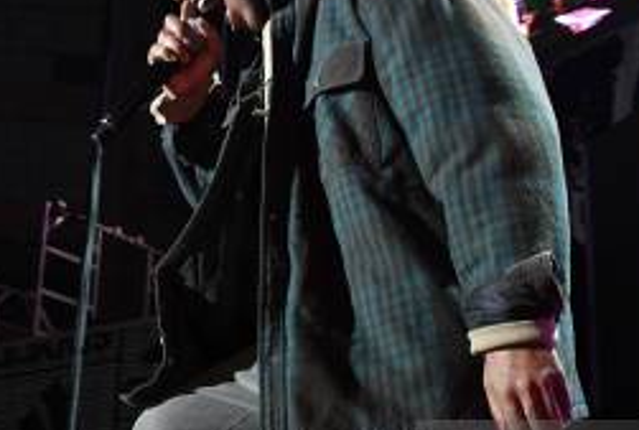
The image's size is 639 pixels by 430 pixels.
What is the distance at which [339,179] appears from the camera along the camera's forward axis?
1.88 meters

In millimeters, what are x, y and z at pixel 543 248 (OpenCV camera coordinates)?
(300, 46, 1594)

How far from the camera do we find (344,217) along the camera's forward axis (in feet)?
6.11

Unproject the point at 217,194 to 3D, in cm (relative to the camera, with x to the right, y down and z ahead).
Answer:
(-18, -3, 207)

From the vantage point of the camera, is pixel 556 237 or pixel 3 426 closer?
pixel 556 237

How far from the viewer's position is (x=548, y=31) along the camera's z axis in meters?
11.1

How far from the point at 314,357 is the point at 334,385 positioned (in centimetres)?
6

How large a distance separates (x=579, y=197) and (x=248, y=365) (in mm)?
7482

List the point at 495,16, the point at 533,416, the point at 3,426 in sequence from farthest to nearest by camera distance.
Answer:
the point at 3,426
the point at 495,16
the point at 533,416

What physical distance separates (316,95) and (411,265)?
352 millimetres

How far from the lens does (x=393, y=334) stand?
1756mm

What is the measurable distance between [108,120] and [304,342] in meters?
1.42

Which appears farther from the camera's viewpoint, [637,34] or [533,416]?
[637,34]

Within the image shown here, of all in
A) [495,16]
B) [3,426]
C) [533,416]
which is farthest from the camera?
[3,426]

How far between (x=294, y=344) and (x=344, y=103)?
15.7 inches

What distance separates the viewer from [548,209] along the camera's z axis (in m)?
1.63

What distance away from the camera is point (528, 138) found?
1.69 m

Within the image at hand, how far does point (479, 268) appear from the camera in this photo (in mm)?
1615

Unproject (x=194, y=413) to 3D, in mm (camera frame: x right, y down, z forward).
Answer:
(-214, 341, 1994)

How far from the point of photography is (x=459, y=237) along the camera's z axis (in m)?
1.66

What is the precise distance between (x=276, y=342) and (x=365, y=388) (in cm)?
19

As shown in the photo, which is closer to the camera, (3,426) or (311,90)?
(311,90)

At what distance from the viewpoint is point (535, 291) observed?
1.57m
